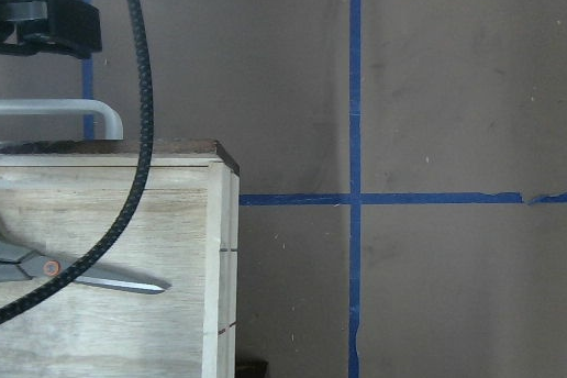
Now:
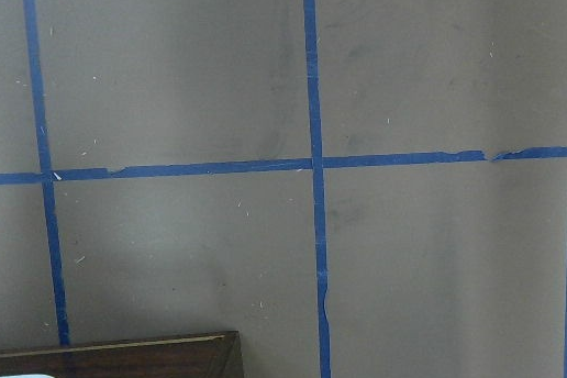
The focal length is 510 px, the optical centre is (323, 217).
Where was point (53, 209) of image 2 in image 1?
hidden
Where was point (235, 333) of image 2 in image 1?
[266, 365]
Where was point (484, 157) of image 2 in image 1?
[521, 200]
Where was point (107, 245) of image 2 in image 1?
hidden
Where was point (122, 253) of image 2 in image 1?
hidden
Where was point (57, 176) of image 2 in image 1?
hidden
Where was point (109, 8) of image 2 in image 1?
[160, 41]
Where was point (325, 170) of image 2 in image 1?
[363, 206]
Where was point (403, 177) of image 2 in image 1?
[440, 216]
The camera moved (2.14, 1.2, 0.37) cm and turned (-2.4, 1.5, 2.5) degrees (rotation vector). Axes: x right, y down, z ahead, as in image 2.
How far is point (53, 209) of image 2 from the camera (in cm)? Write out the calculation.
In image 1: hidden, so can't triangulate
Depth ≈ 46.2 cm
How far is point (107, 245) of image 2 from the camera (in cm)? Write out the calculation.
In image 1: hidden, so can't triangulate
Depth ≈ 46.7 cm
